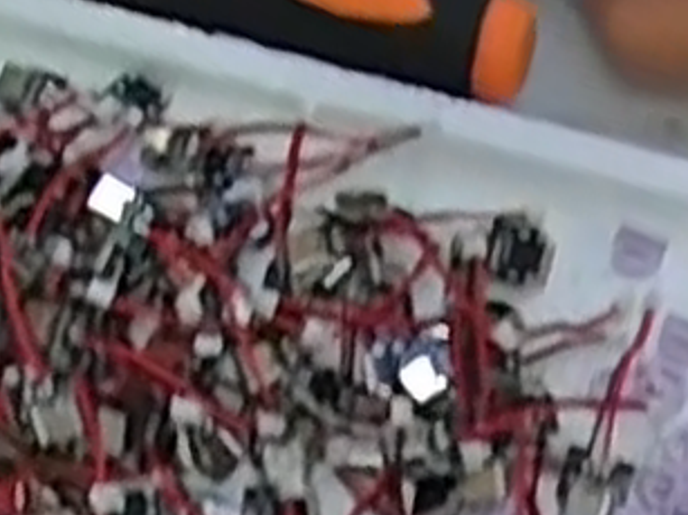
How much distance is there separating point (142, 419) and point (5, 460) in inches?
0.99

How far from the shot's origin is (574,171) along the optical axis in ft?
1.057

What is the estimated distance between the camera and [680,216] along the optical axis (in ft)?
1.038

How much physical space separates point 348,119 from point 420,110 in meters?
0.015

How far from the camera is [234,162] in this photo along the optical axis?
0.329 m

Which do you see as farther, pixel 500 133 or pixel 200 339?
pixel 500 133

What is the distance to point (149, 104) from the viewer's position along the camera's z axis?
1.109 feet

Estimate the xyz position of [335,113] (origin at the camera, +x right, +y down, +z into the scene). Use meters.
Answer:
(-0.002, -0.030, 0.328)

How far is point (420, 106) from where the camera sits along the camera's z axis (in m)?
0.327

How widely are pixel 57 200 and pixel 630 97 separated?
0.431 ft

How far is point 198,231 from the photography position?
0.307 metres

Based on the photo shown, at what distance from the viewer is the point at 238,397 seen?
29.9cm

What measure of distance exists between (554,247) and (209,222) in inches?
2.74

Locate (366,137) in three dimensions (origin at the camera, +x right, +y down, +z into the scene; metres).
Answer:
(0.005, -0.025, 0.324)

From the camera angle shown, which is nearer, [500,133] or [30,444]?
[30,444]

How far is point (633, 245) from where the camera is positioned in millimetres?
316

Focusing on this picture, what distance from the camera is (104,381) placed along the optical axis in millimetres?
291

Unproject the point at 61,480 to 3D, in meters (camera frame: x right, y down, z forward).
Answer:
(-0.050, 0.039, 0.284)

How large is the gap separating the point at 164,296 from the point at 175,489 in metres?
0.038

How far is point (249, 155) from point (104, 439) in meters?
0.072
